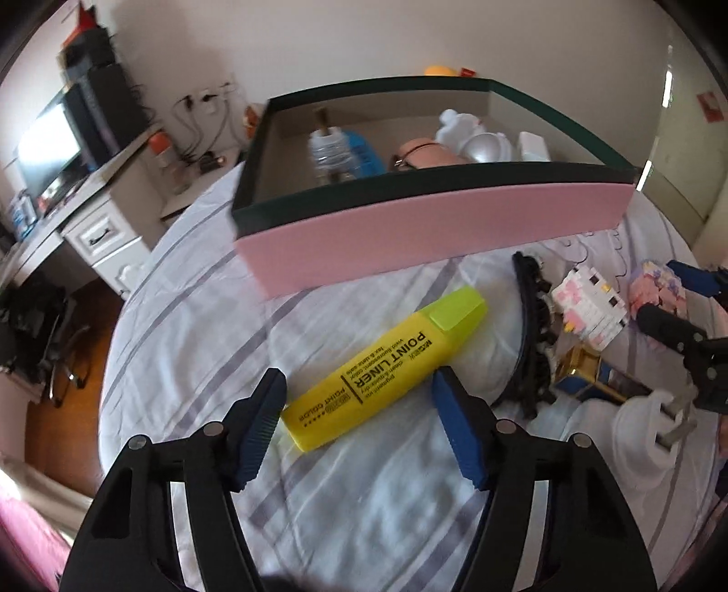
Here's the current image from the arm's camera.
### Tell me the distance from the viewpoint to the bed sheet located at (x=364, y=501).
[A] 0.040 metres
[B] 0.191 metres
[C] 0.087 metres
C

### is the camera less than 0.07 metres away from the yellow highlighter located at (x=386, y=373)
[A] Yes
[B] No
B

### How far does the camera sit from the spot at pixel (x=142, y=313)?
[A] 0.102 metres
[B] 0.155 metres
B

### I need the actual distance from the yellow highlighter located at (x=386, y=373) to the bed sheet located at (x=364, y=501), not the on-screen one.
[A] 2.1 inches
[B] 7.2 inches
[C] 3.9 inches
A

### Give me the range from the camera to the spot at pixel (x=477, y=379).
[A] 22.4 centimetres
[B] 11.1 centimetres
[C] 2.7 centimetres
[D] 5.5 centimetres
B

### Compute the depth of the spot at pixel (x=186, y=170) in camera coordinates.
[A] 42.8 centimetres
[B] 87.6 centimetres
B

